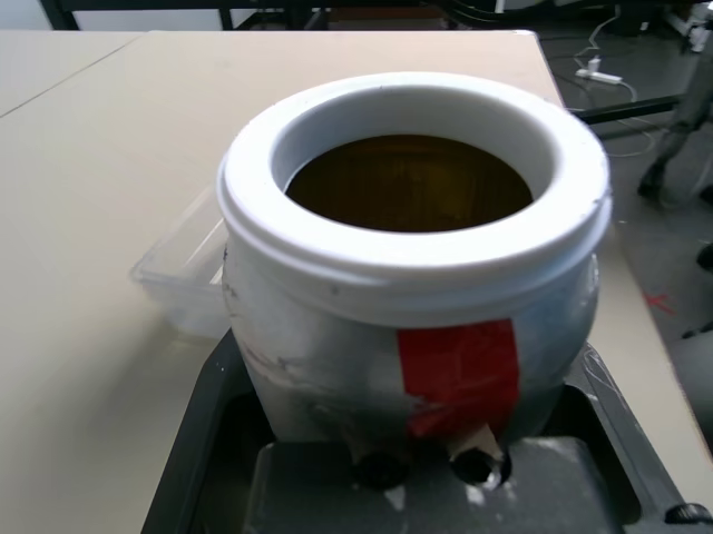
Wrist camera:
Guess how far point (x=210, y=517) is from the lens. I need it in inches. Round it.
3in

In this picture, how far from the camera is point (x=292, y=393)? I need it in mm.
66mm

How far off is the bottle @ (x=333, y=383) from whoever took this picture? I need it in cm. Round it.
6cm

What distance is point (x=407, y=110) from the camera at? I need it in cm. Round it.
8cm

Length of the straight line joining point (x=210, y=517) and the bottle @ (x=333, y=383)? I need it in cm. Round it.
3cm

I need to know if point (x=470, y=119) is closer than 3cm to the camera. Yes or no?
no

